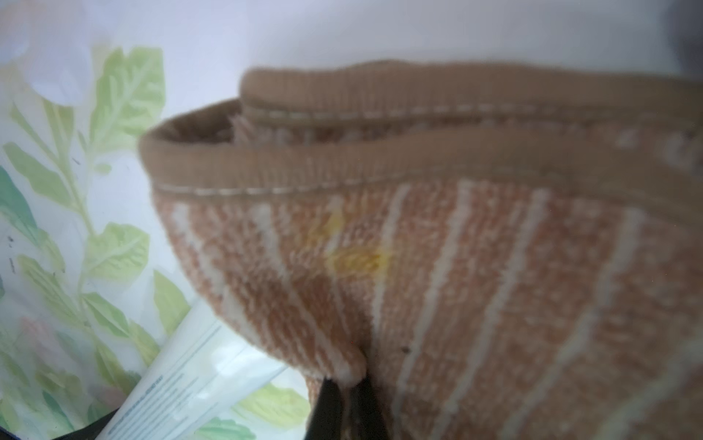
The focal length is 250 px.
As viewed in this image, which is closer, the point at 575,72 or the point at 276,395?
the point at 575,72

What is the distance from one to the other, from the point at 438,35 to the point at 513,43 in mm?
19

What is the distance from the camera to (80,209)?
126 mm

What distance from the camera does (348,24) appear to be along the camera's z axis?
0.070 meters

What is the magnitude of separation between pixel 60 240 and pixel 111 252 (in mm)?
38

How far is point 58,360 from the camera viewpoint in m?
0.182

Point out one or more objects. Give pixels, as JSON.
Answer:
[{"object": "brown-and-white cloth", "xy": [456, 266]}]

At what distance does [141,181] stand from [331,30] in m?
0.100

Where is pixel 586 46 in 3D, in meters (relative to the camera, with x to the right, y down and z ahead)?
(0.059, -0.041, 0.061)

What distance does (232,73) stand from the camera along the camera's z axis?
0.084 m

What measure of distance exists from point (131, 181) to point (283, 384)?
0.114 m

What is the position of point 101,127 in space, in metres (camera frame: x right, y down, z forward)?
(-0.106, -0.040, 0.106)

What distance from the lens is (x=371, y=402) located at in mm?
72

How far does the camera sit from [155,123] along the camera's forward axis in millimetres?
98

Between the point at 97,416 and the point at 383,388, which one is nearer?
the point at 383,388

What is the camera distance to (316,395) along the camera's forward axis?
8.4 cm

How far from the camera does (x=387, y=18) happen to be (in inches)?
2.63

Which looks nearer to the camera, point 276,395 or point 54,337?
point 276,395
